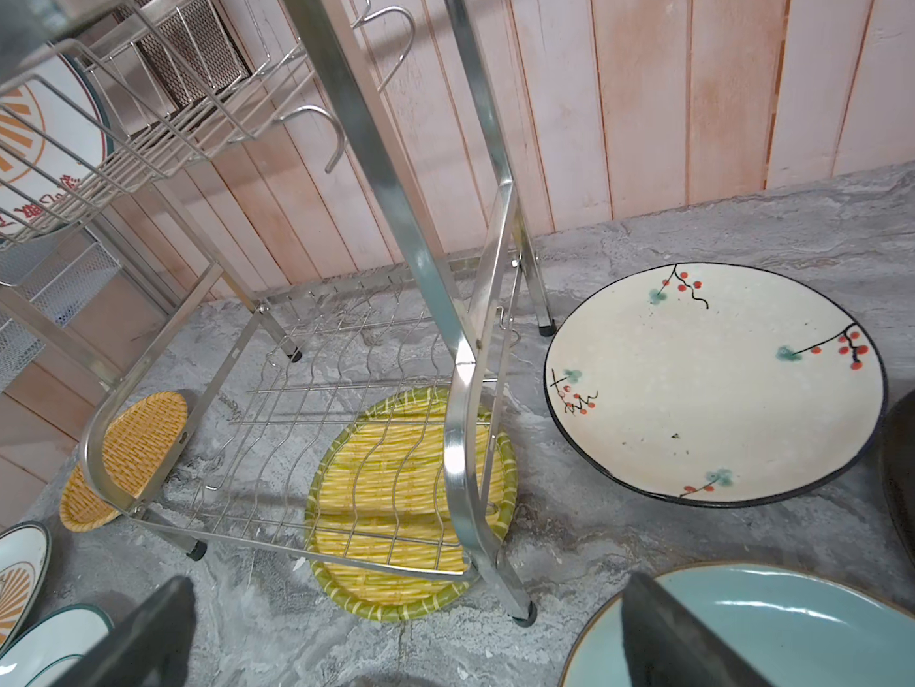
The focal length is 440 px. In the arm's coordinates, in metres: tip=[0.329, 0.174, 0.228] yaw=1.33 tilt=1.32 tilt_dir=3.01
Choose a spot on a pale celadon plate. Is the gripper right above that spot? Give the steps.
Pale celadon plate: at (827, 664)
Where the gripper would land: below the picture
Error right in the picture ≈ 0.126 m
Error up in the picture ≈ 0.021 m
Picture right, in the arm's axes = (cos(yaw), sin(yaw)) = (cos(1.33), sin(1.33)) = (0.238, 0.971)
Picture up, in the arm's axes = (-sin(yaw), cos(yaw)) = (-0.971, 0.238)
Move = error right × picture right + error up × picture up = 0.126 × (0.238, 0.971) + 0.021 × (-0.971, 0.238) = (0.010, 0.127) m
New position = tip + move = (0.329, 0.174) + (0.010, 0.127) = (0.339, 0.301) m
Length of the move = √(0.010² + 0.127²) = 0.127 m
Lined up (within 0.02 m)? 0.127 ≥ 0.02, so no
